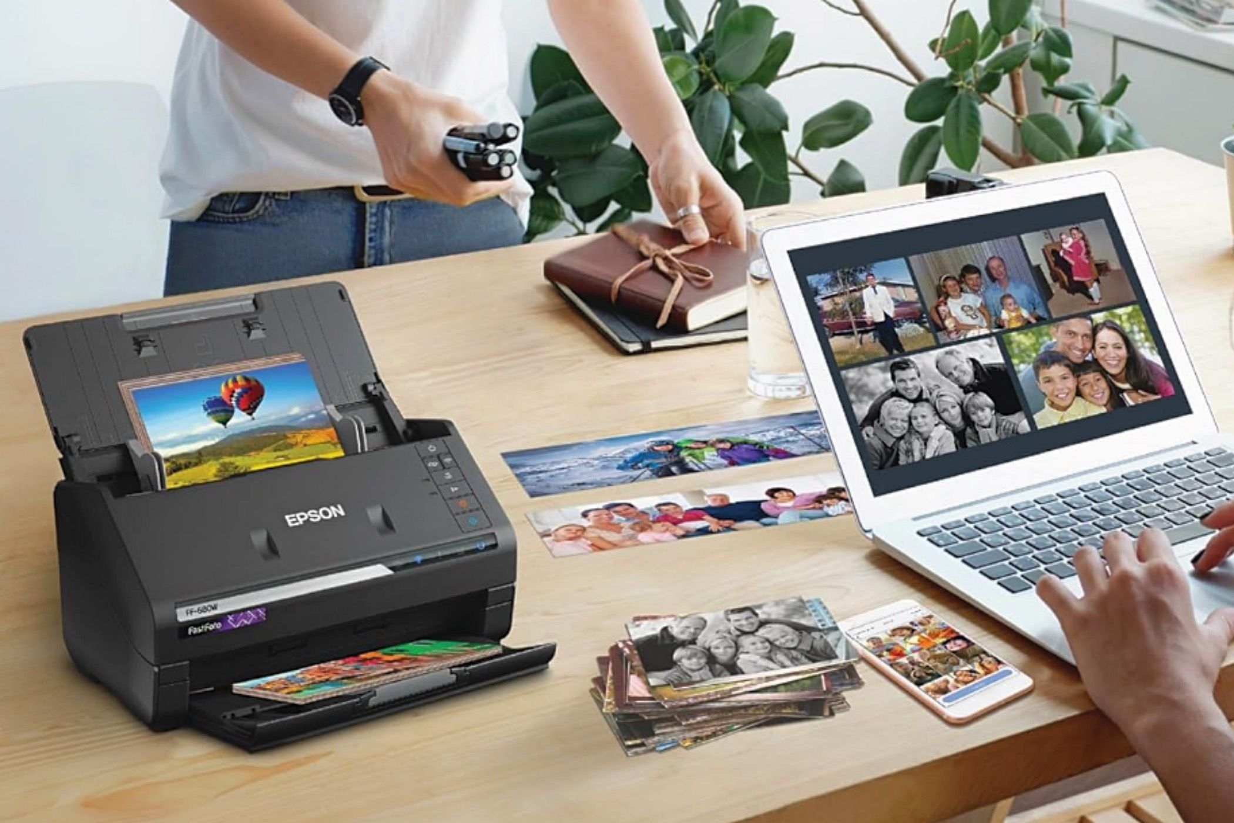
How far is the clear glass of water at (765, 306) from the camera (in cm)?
281.2
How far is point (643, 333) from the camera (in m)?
2.959
